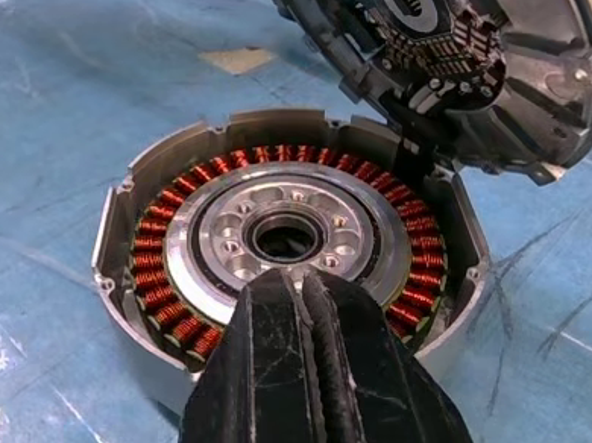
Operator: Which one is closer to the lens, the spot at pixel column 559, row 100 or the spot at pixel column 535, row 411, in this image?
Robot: The spot at pixel column 559, row 100.
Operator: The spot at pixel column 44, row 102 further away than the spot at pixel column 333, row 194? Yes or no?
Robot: Yes.
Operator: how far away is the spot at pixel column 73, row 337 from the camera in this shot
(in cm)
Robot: 16.1 cm.
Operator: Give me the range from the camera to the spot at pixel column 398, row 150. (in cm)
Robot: 17.0 cm.
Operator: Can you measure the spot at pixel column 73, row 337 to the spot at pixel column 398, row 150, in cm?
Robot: 10.4 cm.
